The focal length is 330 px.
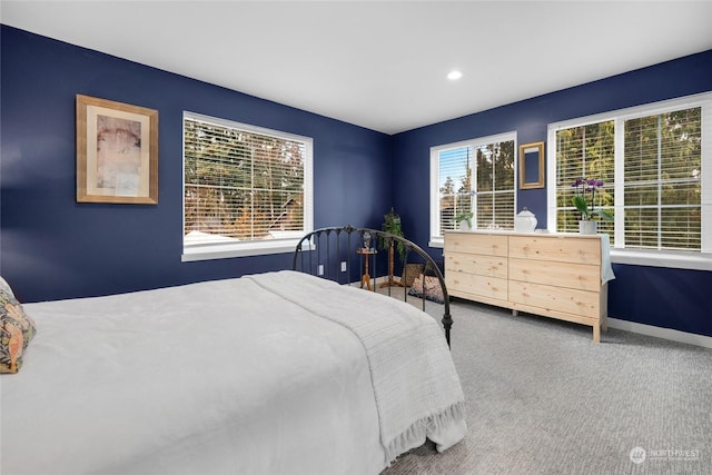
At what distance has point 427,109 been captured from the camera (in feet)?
14.4

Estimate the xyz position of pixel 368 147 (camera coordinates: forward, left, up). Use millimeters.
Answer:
(5309, -206, 1451)

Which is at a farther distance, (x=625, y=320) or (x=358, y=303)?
(x=625, y=320)

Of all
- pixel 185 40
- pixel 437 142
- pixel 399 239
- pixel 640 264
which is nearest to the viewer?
pixel 399 239

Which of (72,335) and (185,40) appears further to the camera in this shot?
(185,40)

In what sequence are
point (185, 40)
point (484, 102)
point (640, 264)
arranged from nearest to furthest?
point (185, 40) < point (640, 264) < point (484, 102)

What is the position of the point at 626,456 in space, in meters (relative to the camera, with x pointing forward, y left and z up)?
(1.57, -1.29, -1.04)

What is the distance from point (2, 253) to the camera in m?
2.51

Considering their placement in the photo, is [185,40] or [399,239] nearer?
[399,239]

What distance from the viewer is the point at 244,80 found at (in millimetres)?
3465

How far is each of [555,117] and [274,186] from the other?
136 inches

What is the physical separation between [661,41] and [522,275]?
232 centimetres

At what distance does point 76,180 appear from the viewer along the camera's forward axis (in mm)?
2777

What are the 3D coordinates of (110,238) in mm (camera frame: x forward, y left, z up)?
(2961, 2203, -10)

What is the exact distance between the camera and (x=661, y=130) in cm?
321

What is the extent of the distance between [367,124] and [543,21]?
288 cm

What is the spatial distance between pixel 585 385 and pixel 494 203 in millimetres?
2714

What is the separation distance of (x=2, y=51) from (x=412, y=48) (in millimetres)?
3162

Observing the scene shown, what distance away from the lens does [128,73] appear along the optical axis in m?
3.02

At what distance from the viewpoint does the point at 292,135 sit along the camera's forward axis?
4.30m

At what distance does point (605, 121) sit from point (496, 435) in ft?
11.4

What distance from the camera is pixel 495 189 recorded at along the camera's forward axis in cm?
447

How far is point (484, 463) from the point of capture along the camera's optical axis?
1.51 metres
